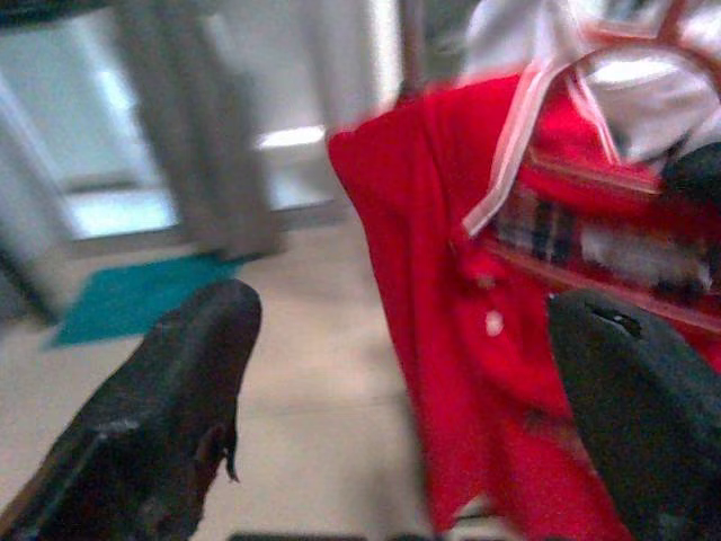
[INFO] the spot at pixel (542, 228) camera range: 33 cm
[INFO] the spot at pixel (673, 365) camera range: 7 cm
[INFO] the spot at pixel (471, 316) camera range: 40 cm
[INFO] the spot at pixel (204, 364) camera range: 7 cm
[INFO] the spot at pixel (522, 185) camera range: 33 cm
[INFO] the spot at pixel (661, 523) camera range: 7 cm
